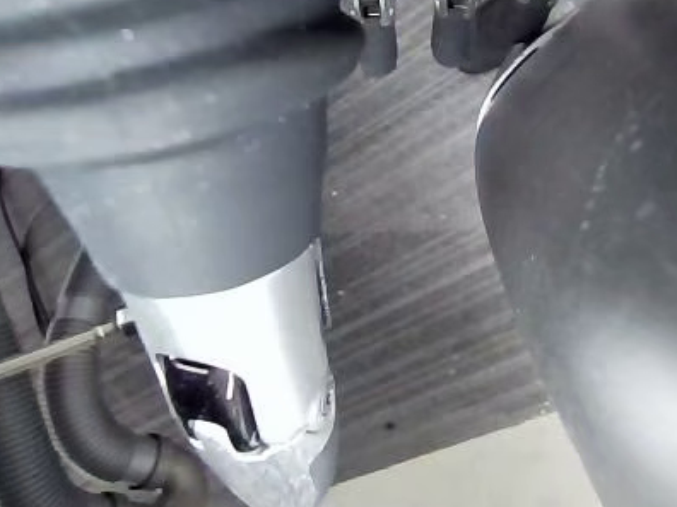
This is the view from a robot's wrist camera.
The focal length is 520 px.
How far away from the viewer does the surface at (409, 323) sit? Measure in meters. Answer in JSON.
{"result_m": 0.741}
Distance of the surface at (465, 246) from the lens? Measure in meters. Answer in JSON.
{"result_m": 0.675}
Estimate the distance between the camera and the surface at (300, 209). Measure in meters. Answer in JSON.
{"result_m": 0.052}
